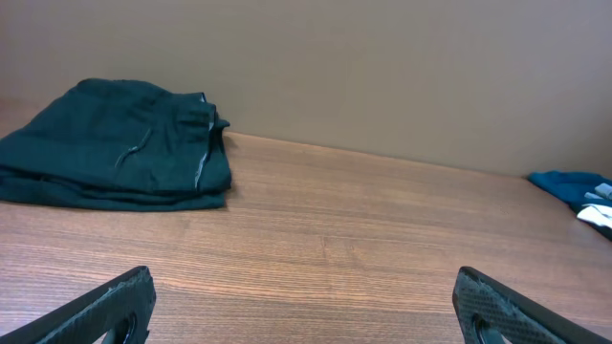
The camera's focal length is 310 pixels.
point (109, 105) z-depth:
47.1 cm.
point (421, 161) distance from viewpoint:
68.0 cm.
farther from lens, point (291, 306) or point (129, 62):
Point (129, 62).
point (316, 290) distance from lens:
31.8 cm.
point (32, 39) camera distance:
50.2 cm.
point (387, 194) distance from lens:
52.2 cm.
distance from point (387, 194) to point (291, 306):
28.7 cm.
